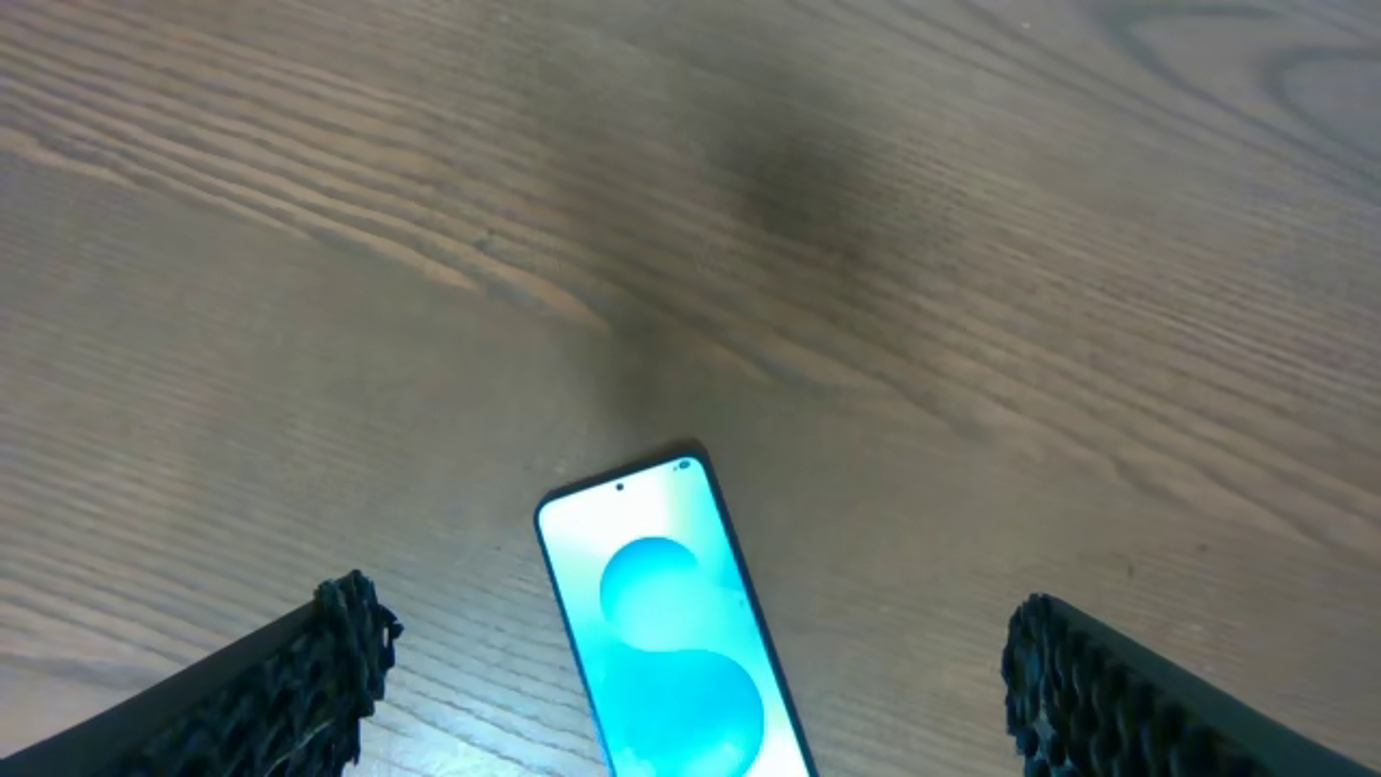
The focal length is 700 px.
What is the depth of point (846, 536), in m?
0.31
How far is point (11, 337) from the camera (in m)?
0.29
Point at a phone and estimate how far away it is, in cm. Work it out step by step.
Location: (687, 693)
Edge pixels: (579, 667), (759, 606)
Size in pixels = √((759 - 579)² + (667 - 606)²) = 190 px
True size ≈ 7.6 cm
Distance = focal length · true size / size in pixels = 700 · 7.6 / 190 = 28.0 cm
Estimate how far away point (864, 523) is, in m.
0.31
